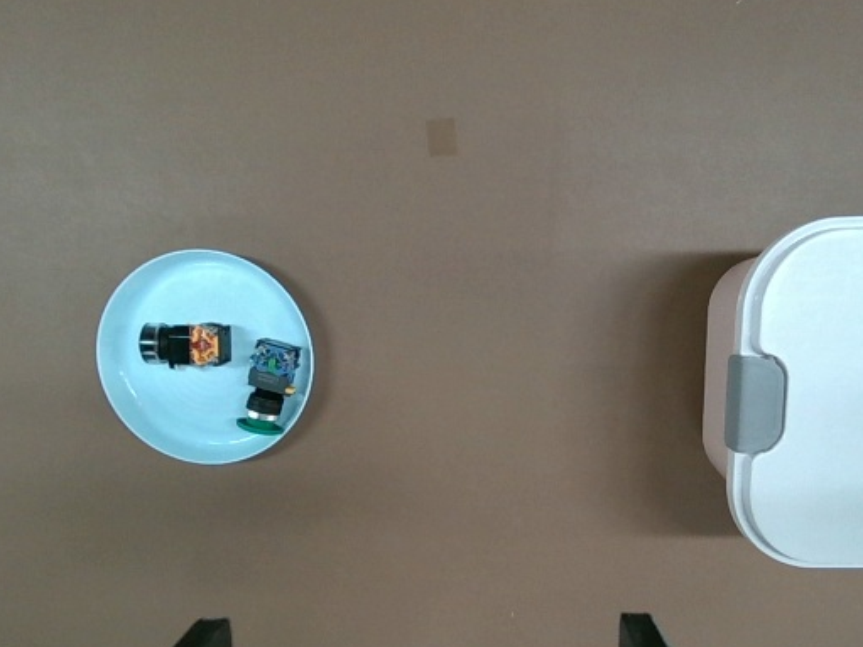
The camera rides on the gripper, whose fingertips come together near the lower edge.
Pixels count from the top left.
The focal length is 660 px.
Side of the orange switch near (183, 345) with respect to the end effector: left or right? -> left
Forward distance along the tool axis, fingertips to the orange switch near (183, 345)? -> 38.3 centimetres
